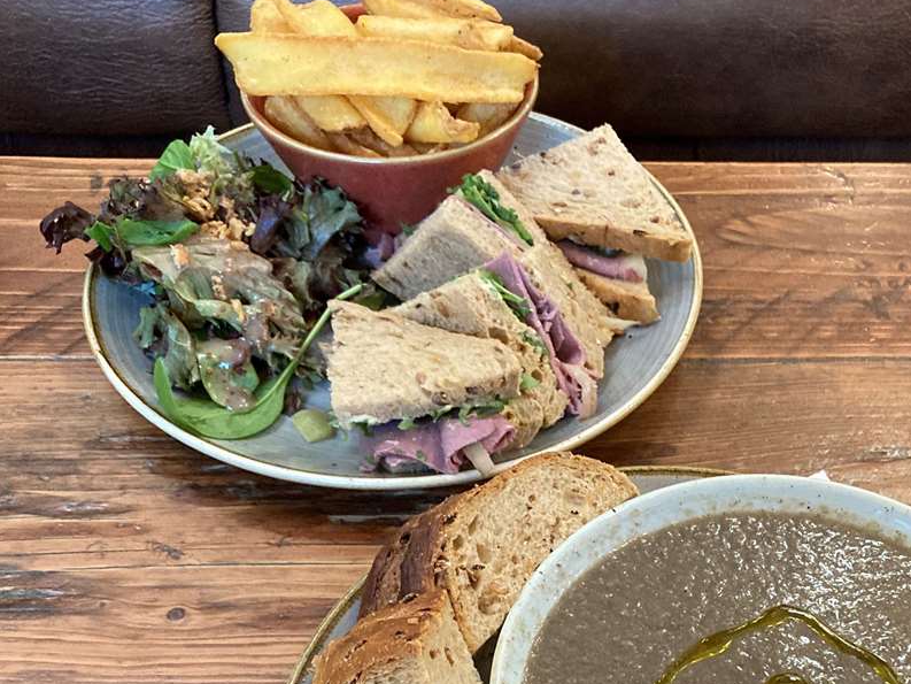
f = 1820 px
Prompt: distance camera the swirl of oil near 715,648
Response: ~57.7 cm

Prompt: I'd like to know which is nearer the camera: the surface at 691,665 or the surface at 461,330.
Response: the surface at 691,665

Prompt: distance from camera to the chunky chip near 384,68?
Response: ~72.6 cm

